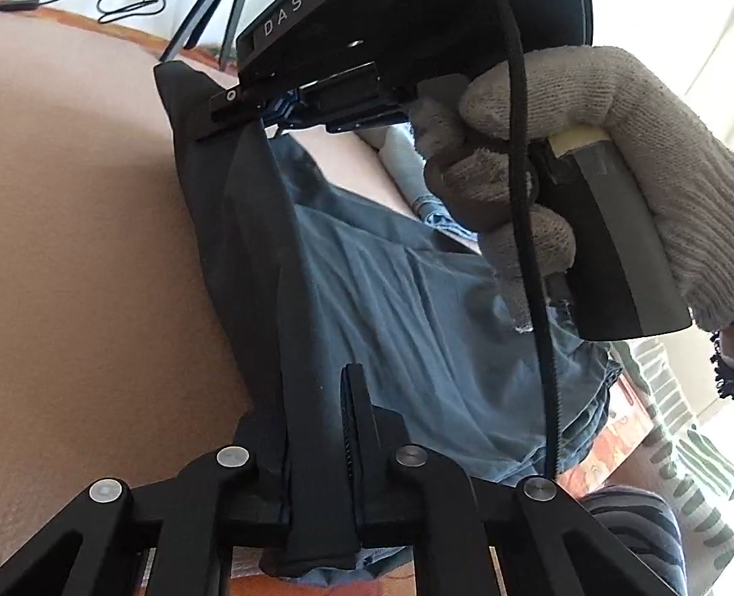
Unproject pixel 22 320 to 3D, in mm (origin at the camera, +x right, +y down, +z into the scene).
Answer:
(-135, 12, 123)

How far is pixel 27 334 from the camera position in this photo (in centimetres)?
12.2

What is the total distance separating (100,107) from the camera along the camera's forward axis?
0.238 metres

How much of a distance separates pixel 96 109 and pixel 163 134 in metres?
0.058

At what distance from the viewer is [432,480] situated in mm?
72

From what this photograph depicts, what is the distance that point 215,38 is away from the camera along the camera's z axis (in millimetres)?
437

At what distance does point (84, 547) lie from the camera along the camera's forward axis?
48mm

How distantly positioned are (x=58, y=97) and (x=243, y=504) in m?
0.302

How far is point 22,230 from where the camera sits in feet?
0.474

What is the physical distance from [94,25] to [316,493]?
1.717 feet

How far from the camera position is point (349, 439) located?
0.088 metres

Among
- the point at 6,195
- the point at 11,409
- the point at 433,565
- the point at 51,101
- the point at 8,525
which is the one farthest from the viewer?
the point at 51,101

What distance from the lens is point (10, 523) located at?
0.259 ft

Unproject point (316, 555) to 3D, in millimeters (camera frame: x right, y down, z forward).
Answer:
(-8, 47, 65)

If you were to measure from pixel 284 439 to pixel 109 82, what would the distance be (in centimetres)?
34.1

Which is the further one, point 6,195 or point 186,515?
point 6,195

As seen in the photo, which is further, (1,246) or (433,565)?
(1,246)

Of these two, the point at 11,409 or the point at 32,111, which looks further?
the point at 32,111

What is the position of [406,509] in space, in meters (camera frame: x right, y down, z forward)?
(0.008, 0.039, 0.070)

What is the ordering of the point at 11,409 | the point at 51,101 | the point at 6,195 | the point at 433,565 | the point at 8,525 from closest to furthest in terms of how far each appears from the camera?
1. the point at 433,565
2. the point at 8,525
3. the point at 11,409
4. the point at 6,195
5. the point at 51,101

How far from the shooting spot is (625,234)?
9.9 cm

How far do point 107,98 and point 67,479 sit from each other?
0.281 metres

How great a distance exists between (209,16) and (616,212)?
1.664 feet
